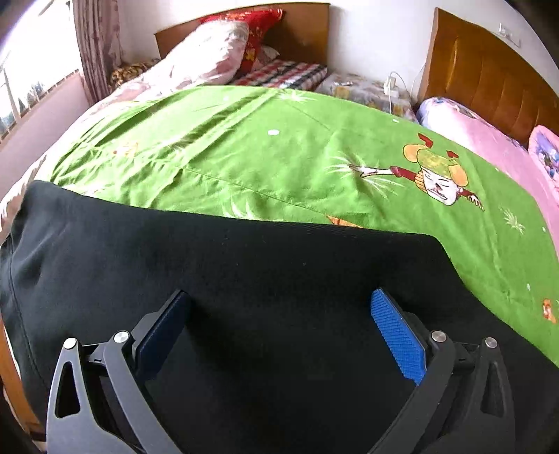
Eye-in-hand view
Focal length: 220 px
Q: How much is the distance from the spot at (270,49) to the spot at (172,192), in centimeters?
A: 133.9 centimeters.
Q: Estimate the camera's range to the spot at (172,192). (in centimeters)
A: 17.5 centimeters.
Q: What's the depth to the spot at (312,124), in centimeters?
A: 23.9 centimeters.
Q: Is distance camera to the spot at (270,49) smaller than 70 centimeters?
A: No.
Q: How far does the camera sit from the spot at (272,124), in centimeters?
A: 24.0 centimeters.
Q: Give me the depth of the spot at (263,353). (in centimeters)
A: 9.6 centimeters.
